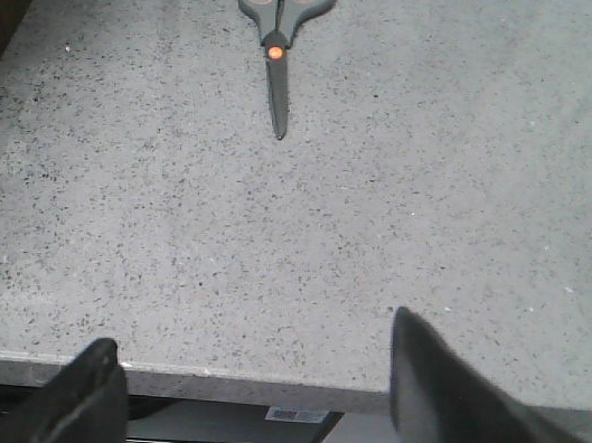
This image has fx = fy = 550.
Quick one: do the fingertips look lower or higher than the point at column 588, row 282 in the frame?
lower
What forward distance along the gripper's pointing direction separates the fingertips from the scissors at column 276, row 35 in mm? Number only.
339
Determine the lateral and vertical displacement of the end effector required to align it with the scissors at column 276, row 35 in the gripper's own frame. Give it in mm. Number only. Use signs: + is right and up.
(14, 57)
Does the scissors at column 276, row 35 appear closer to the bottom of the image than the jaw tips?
no
